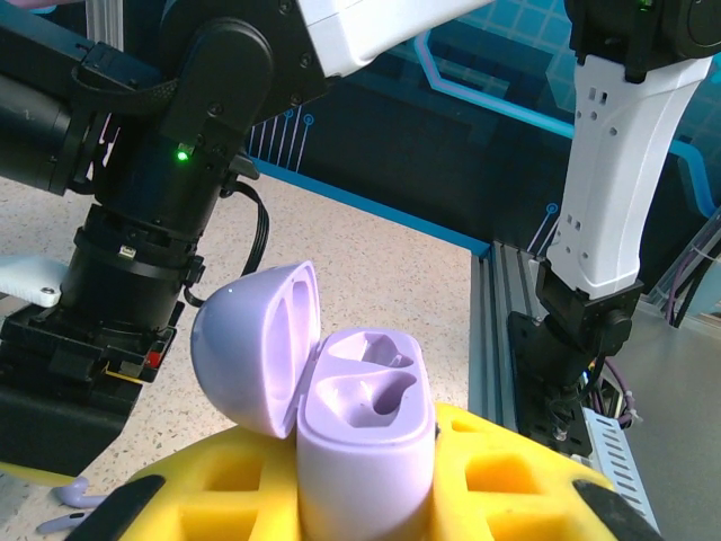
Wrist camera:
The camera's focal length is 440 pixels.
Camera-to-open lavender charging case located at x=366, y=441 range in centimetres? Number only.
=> 5.6
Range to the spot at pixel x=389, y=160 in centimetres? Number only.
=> 73.5
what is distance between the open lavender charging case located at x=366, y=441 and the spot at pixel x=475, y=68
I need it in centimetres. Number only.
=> 68.3
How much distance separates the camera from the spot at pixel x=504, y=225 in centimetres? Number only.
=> 74.3
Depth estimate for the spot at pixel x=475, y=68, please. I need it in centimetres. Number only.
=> 63.8
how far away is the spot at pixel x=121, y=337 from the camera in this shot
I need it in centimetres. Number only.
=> 21.8
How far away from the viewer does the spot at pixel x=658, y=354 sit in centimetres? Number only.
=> 60.8
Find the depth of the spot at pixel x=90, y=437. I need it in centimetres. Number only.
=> 21.2
